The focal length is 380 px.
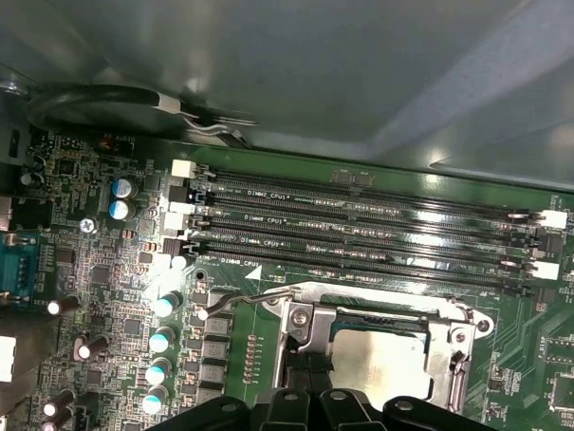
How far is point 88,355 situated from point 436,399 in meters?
0.15

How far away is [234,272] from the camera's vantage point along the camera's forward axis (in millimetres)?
164

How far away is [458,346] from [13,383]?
18.5 cm

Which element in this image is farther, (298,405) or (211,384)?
(211,384)

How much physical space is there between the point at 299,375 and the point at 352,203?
7.3 centimetres

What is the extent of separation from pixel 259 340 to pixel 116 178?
9.5 cm

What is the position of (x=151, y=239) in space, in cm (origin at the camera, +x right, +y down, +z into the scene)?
(-5.9, 1.1, 16.3)

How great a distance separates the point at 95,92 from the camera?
0.336 ft

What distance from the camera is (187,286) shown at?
0.538 ft

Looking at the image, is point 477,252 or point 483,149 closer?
point 483,149

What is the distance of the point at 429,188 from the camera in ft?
0.54

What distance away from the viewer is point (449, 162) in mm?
147

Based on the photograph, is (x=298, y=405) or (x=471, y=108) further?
(x=298, y=405)

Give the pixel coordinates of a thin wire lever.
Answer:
(239, 298)

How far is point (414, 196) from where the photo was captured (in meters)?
0.16

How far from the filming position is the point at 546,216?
0.15 meters

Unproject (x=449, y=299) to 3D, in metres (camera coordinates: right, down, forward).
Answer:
(0.072, 0.037, 0.165)

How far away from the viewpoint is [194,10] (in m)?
0.07
